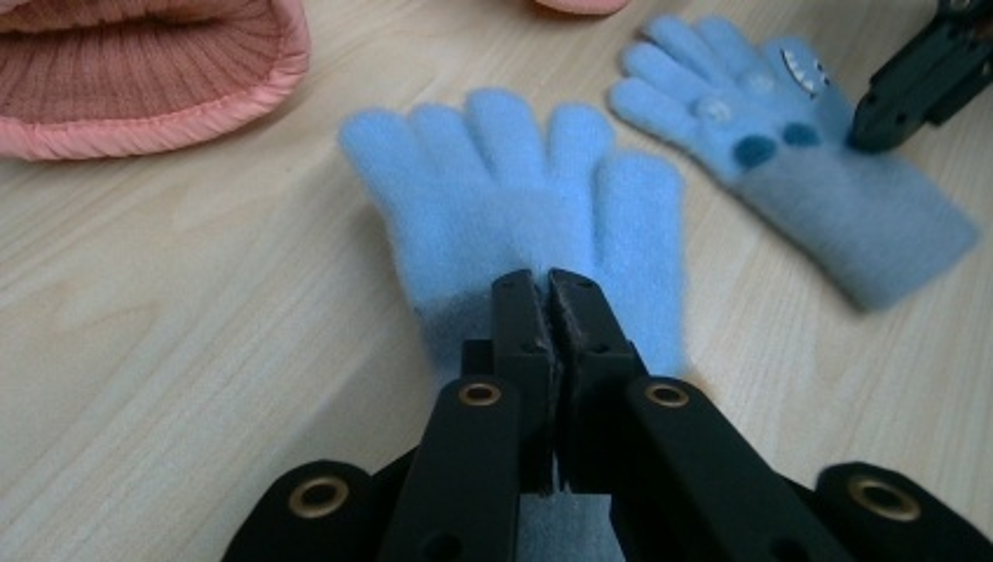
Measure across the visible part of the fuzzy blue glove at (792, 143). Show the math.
Real span ~ 13.6 cm
Edge pixels: (647, 29), (949, 267)
Span in the image = sqrt((949 - 647)**2 + (267 - 29)**2) = 385 px
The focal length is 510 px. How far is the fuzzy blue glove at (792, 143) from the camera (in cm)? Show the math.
Distance = focal length * real span / span in the image = 510 * 13.6 / 385 = 18.0 cm
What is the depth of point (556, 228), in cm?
13.3
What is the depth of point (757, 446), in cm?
14.3
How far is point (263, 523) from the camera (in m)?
0.053
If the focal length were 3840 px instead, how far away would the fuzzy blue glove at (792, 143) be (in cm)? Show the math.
Distance = focal length * real span / span in the image = 3840 * 13.6 / 385 = 135.6 cm
